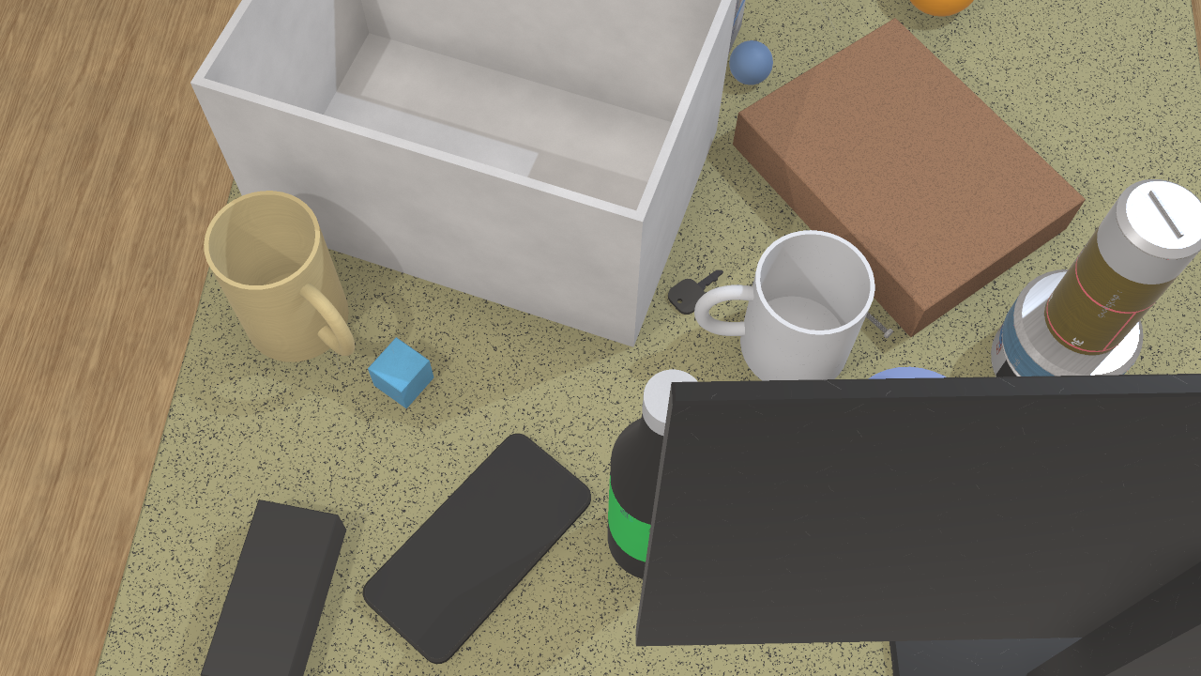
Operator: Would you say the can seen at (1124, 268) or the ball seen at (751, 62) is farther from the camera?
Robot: ball
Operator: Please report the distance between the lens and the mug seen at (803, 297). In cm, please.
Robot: 90.6
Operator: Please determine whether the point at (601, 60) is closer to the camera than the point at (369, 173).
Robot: nope
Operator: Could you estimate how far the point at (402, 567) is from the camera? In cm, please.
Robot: 81.1
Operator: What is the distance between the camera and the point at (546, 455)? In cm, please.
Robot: 84.6
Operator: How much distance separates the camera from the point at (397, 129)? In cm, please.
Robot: 97.1
